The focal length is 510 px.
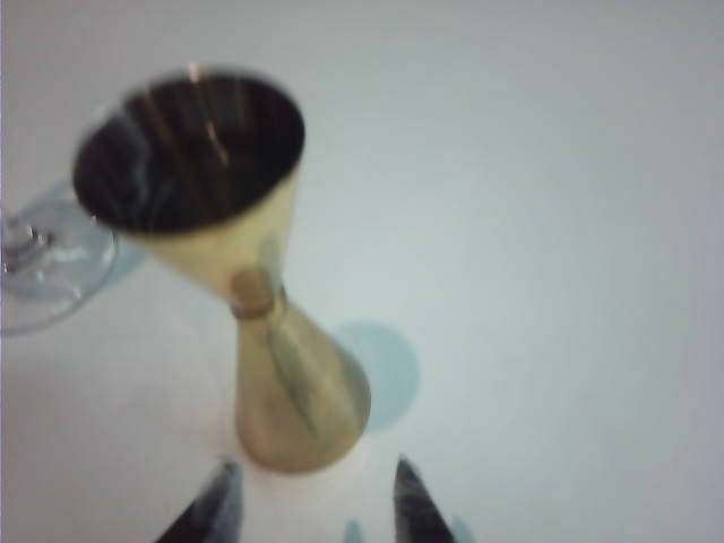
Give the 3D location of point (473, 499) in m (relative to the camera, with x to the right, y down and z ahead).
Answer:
(0.035, 0.077, 0.173)

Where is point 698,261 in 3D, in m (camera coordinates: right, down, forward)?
(0.140, -0.003, 0.220)

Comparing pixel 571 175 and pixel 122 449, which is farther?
pixel 571 175

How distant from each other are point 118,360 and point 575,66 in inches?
11.33

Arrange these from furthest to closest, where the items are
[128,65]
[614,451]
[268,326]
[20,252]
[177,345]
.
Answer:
[128,65] > [20,252] > [177,345] > [614,451] > [268,326]

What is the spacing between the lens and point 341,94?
30.5 cm

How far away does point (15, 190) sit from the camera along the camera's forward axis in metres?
0.279

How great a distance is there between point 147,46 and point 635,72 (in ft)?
1.019

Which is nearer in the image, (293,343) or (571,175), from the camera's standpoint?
(293,343)

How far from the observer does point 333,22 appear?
352 mm

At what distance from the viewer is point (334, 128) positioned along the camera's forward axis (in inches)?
11.35

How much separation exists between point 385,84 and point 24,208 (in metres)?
0.209

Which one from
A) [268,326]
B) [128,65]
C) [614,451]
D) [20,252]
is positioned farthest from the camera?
[128,65]

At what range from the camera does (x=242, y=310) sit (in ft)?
0.410

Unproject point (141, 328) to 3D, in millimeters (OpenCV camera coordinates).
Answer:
(-97, 25, 222)

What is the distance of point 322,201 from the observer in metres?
0.257

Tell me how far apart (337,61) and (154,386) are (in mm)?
224

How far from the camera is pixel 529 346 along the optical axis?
203mm

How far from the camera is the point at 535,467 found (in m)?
0.177

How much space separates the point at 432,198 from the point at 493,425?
0.114m

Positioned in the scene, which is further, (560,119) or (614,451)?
(560,119)

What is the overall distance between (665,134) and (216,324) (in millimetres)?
241

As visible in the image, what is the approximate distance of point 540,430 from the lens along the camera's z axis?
0.604ft
